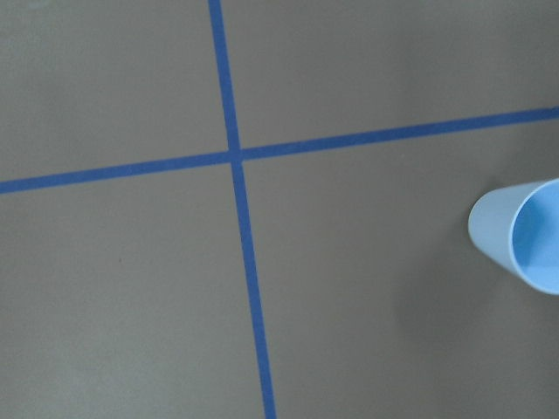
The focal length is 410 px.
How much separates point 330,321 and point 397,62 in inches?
9.00

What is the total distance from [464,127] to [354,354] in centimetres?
21.8

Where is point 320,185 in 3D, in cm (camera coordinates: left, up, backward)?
(-3.5, 2.2, -34.6)

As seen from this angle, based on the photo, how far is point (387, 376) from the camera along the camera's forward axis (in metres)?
0.362

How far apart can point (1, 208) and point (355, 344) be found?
0.327m

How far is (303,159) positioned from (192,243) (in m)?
0.119

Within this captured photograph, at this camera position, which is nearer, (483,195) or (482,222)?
(482,222)

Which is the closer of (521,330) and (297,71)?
(297,71)

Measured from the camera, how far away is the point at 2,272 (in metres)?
0.350

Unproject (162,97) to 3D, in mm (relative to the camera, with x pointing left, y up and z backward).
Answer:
(98, 95, -337)

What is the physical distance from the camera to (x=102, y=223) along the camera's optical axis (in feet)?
1.136

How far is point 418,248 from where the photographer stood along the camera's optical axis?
1.155ft

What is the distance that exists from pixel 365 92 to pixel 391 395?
26.8 cm

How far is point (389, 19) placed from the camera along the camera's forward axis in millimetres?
334

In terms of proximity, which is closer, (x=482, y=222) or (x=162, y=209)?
(x=482, y=222)

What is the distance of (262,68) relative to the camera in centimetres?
33.6

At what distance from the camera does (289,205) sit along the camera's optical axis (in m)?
0.347

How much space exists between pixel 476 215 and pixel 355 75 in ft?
0.500

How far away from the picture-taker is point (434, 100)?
0.341 m

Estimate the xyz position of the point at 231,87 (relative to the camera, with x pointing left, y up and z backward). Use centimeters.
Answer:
(4.0, 10.3, -33.7)

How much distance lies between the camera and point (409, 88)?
1.114ft
